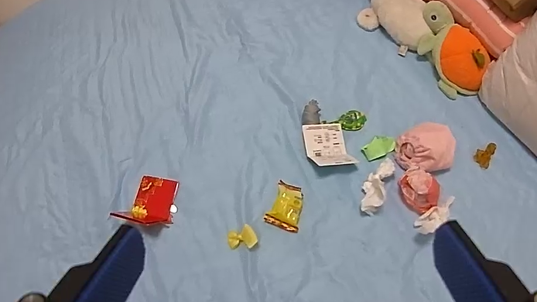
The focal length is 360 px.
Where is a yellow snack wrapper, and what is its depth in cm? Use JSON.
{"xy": [284, 206], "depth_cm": 64.9}
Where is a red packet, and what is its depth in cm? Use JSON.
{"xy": [153, 199], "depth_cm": 68.0}
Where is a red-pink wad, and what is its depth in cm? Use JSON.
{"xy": [419, 188], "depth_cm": 63.4}
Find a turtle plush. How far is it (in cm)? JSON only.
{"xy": [456, 51], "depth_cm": 77.2}
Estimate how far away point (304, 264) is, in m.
0.608
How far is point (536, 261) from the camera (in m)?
0.569
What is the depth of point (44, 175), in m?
0.718
